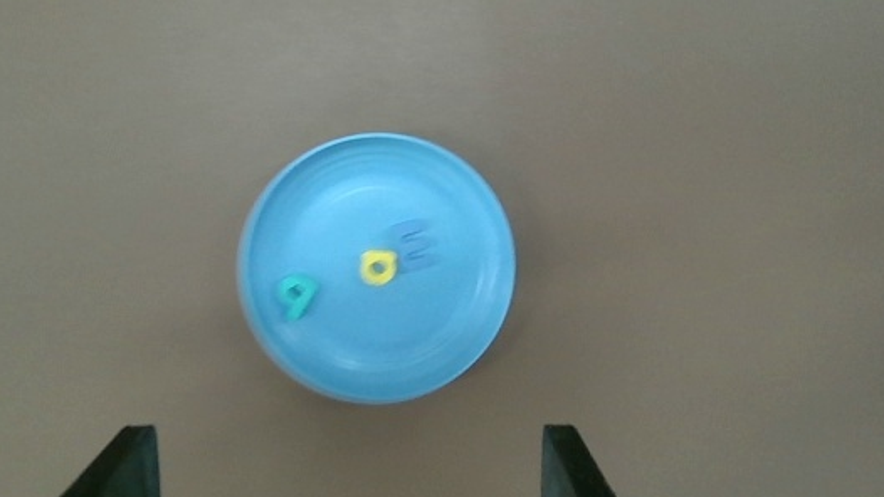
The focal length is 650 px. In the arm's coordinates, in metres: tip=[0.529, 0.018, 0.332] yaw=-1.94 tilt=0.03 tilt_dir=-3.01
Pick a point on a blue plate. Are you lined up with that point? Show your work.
Blue plate: pixel (378, 249)
Where the gripper would land: (373, 227)
Offset right in the image ≈ 0.004 m
Offset up in the image ≈ -0.017 m
Image right, in the arm's axes = (cos(yaw), sin(yaw)) = (cos(-1.94), sin(-1.94)) = (-0.361, -0.933)
Image up, in the arm's axes = (-sin(yaw), cos(yaw)) = (0.933, -0.361)
Move = offset right · image right + offset up · image up = 0.004 · (-0.361, -0.933) + (-0.017) · (0.933, -0.361) = (-0.017, 0.002) m
New position = tip + move = (0.529, 0.018) + (-0.017, 0.002) = (0.512, 0.020) m
Distance to move = √((-0.017)² + 0.002²) = 0.017 m
Lined up (within 0.02 m)? 0.017 < 0.02, so yes
